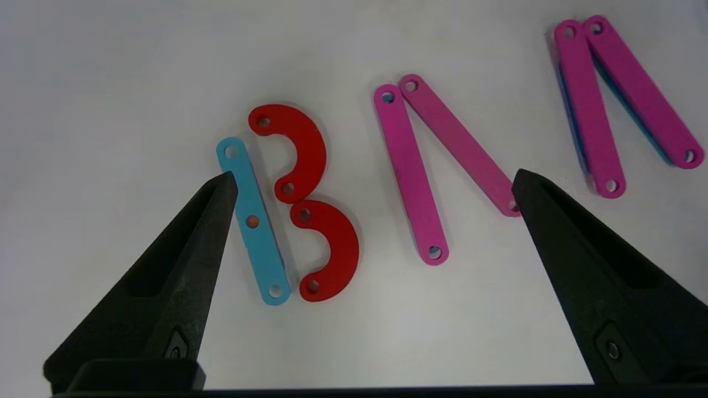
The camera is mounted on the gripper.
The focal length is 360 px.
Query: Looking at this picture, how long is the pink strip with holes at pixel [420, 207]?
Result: 0.13 meters
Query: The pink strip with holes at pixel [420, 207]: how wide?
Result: 0.02 meters
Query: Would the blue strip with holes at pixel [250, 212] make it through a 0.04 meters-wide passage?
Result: Yes
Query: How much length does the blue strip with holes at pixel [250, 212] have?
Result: 0.12 meters
